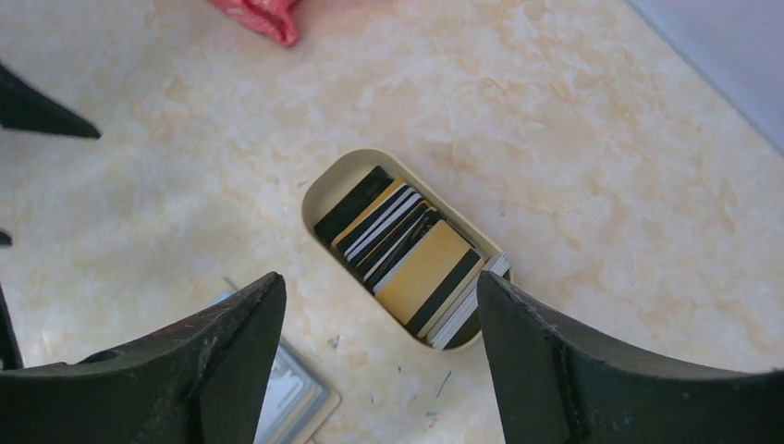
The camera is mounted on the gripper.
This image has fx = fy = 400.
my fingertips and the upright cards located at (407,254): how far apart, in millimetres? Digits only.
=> 190
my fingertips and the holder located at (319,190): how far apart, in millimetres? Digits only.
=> 228
